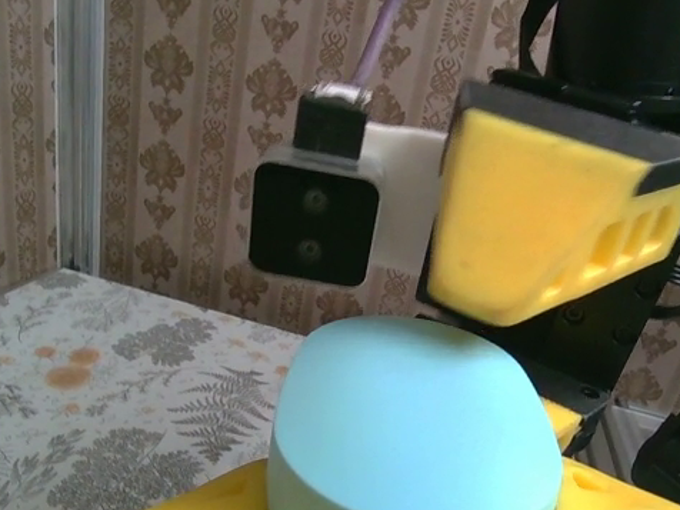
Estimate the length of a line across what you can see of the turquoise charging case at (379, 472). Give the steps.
Physical size ≈ 3.7 cm
Endpoints: (267, 472), (562, 472)
Apparent size = 562 - 267 = 295 px
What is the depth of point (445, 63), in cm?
65.8
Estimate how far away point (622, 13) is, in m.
0.185
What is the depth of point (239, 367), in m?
0.640
